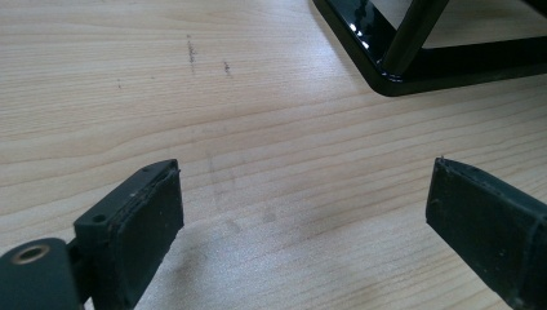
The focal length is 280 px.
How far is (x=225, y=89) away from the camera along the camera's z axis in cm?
16.7

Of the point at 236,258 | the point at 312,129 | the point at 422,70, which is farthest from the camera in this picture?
the point at 422,70

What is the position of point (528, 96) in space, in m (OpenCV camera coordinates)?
(0.181, -0.042, 0.198)

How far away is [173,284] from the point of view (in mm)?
107

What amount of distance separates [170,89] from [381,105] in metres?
0.13

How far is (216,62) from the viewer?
180 millimetres

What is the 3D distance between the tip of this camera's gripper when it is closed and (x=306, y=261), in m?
0.04

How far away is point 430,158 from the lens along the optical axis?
0.16 metres

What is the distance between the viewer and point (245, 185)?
0.439 ft

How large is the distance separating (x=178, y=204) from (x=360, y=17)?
0.619 ft

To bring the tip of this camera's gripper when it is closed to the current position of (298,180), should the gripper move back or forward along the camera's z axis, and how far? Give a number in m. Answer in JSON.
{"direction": "forward", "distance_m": 0.025}

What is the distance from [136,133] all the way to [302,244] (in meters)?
0.10

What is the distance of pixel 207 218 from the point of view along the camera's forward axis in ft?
0.40

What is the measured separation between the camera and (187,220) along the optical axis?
121 mm

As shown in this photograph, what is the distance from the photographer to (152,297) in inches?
4.08

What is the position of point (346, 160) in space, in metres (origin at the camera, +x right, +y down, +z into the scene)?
(0.038, 0.003, 0.148)

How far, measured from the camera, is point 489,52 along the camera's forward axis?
0.20m

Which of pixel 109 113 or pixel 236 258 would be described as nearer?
pixel 236 258

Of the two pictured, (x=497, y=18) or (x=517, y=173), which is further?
(x=497, y=18)

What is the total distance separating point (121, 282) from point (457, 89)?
0.722ft

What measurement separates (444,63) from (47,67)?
0.807 ft

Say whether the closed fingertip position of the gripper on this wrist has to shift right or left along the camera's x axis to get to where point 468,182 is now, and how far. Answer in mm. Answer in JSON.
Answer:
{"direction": "right", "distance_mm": 42}

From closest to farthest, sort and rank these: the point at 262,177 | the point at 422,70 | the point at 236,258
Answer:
the point at 236,258 < the point at 262,177 < the point at 422,70

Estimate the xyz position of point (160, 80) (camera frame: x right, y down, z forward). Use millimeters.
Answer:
(-67, -44, 166)

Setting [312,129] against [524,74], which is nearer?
[312,129]

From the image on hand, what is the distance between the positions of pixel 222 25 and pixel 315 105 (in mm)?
97

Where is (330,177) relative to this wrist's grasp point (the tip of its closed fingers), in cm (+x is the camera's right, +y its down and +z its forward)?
(1.9, 0.4, 2.8)
